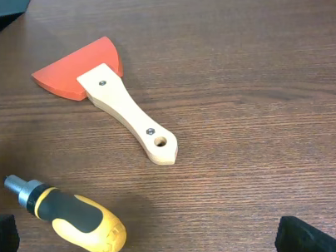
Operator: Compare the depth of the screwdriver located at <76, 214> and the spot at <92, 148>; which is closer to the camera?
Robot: the screwdriver located at <76, 214>
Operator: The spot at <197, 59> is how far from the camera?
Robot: 29.8cm
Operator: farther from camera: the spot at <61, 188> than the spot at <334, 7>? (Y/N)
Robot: N
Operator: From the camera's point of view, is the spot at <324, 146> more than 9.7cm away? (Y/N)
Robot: Y
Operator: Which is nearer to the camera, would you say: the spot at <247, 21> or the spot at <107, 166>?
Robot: the spot at <107, 166>
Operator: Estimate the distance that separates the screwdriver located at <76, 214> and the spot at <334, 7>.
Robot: 37.4cm
